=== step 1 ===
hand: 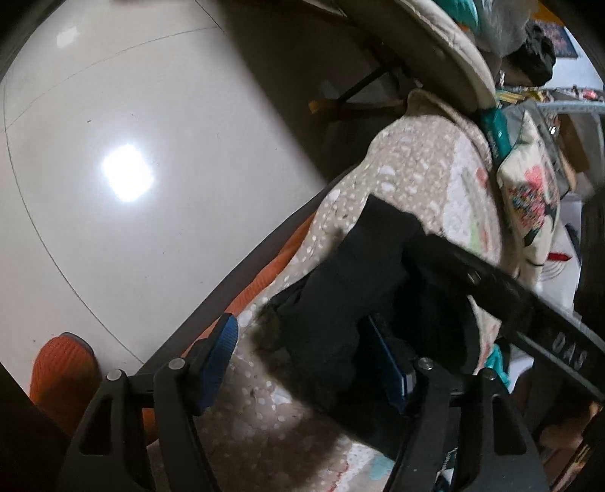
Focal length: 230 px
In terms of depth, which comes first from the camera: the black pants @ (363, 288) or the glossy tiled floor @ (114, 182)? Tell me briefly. Closer: the black pants
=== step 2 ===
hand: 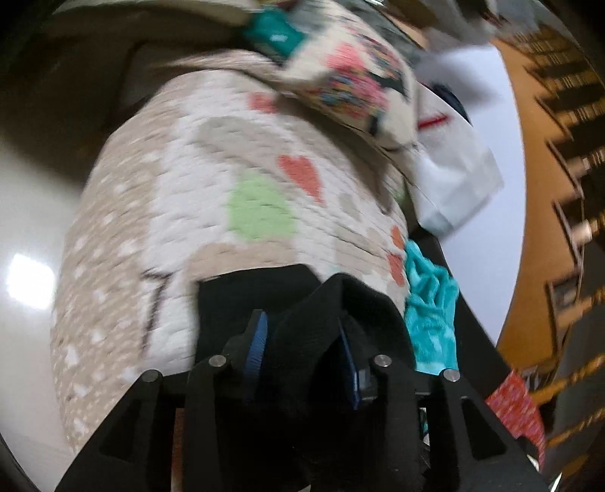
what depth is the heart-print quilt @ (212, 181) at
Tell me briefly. Roughly 20.0 cm from the viewpoint.
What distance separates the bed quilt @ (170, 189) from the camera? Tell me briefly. Roughly 16.9 cm from the viewpoint.
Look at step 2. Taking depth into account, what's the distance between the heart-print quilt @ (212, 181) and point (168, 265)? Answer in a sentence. I get 9.3 cm.
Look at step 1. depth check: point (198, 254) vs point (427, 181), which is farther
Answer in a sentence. The farther one is point (198, 254).
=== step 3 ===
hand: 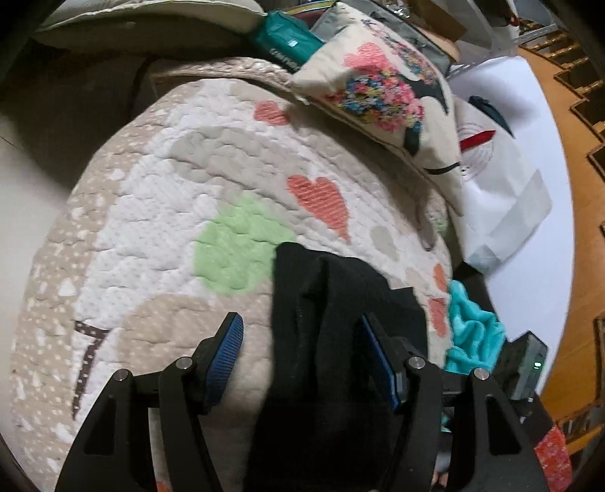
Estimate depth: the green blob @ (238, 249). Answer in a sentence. The green blob @ (238, 249) sits about 16.3 cm away.
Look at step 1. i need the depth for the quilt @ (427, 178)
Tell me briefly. Roughly 21.3 cm from the viewpoint.
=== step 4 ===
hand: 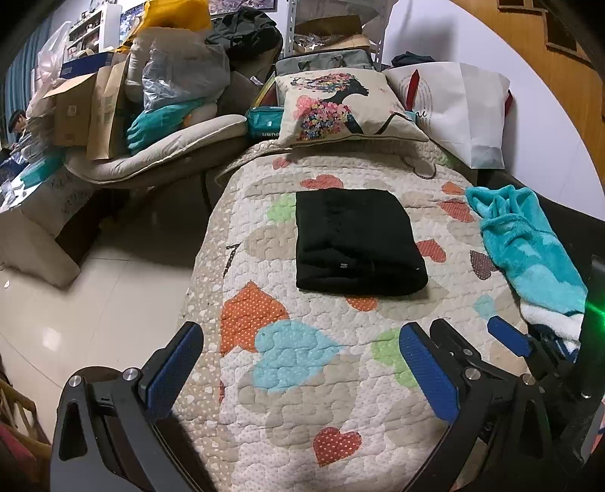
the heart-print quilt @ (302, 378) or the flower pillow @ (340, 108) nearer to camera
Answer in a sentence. The heart-print quilt sits closer.
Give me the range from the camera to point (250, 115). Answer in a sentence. The depth is 57.6 cm.
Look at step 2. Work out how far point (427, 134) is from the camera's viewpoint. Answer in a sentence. It's 52.9 cm away.
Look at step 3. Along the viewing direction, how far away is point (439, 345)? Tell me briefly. Somewhere near 34.9 cm.
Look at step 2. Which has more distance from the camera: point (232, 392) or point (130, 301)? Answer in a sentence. The farther one is point (130, 301).
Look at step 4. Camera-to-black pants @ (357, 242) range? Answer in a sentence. The depth is 27.3 cm.
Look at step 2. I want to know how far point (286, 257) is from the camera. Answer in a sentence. It's 24.5 cm away.
